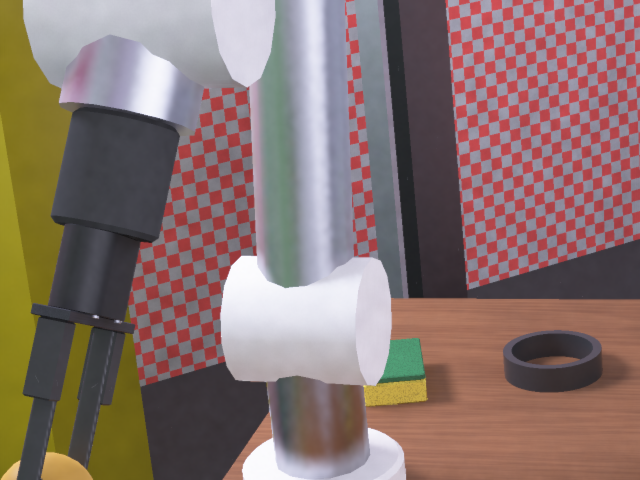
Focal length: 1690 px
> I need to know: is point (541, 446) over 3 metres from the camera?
nope
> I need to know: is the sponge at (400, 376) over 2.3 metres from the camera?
nope
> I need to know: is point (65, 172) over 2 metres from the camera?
nope
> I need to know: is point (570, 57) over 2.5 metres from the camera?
yep
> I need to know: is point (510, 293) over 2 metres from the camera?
yep
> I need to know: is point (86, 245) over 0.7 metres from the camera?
yep
